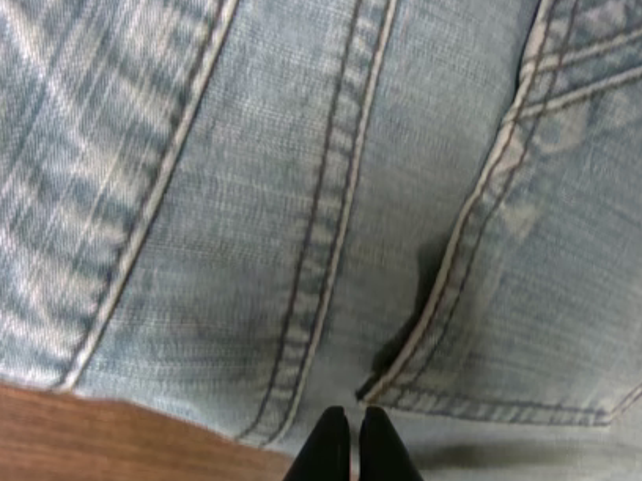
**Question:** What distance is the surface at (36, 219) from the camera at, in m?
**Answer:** around 0.088 meters

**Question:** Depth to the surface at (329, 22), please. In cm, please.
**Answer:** around 10.4 centimeters

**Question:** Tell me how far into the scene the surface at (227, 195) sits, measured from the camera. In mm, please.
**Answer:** around 102 millimeters

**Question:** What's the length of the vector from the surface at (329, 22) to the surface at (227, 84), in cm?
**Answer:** around 2.5 centimeters

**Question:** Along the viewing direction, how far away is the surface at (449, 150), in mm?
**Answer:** around 119 millimeters

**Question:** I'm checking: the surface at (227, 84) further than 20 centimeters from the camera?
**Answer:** no

